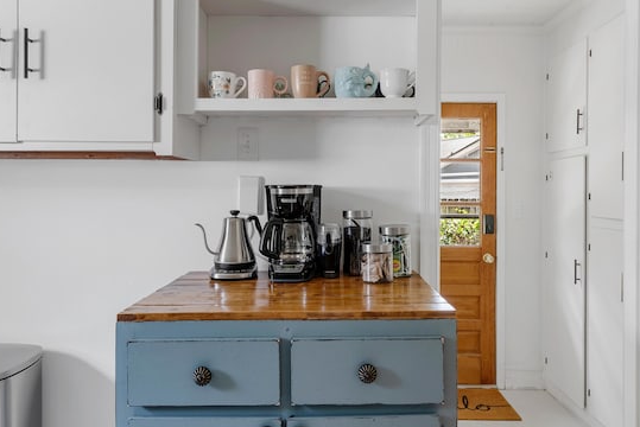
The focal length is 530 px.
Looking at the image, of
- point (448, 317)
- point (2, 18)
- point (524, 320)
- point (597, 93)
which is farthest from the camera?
point (524, 320)

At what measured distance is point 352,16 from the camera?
1.83 metres

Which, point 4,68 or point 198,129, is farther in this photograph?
point 198,129

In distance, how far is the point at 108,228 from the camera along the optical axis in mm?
1882

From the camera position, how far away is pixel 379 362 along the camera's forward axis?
1247mm

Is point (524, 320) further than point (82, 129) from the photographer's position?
Yes

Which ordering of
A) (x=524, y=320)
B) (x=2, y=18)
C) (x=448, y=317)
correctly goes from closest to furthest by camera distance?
1. (x=448, y=317)
2. (x=2, y=18)
3. (x=524, y=320)

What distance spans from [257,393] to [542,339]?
3205 mm

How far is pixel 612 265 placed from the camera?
2914mm

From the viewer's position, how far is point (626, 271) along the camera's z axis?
6.57 feet

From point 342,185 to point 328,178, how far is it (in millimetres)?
56

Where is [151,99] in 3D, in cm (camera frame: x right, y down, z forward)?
(-48, -33, 152)

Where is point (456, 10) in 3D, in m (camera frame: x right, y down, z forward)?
(0.90, -1.34, 3.46)

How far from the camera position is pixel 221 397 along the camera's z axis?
125 centimetres

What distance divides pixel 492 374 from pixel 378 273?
2787 mm

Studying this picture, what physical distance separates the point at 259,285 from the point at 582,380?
2587 millimetres

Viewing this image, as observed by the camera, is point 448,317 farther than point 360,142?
No

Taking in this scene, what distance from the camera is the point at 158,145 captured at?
155 centimetres

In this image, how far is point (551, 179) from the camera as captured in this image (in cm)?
371

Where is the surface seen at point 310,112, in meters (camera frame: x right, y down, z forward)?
(-0.03, -0.32, 1.68)

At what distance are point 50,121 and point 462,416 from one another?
116 inches

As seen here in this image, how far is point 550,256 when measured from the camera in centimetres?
372

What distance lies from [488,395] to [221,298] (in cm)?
295
